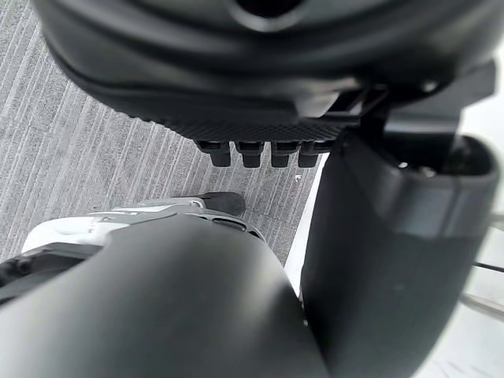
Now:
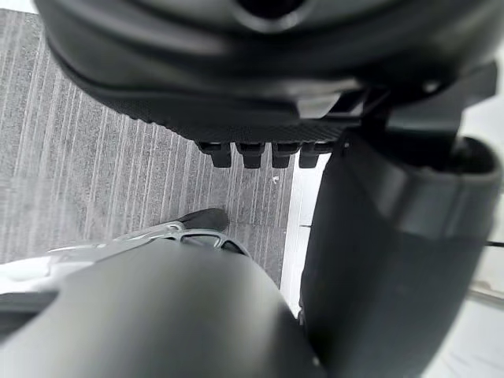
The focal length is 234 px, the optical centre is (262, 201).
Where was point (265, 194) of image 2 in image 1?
[285, 189]
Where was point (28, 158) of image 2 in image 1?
[70, 108]
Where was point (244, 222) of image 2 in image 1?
[259, 212]
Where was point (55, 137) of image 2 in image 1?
hidden
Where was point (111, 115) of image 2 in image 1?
hidden
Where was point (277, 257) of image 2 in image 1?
[282, 253]
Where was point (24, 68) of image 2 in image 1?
hidden
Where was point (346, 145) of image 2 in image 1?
on the gripper
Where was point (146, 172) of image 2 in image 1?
[177, 145]
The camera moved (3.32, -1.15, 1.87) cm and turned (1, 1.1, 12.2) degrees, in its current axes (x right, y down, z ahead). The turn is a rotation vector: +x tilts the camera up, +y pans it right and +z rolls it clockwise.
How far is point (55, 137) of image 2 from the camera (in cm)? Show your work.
Same point in image 1: hidden, so can't triangulate
Depth ≈ 55.7 cm
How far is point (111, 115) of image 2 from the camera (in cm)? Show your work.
Same point in image 1: hidden, so can't triangulate
Depth ≈ 57.5 cm
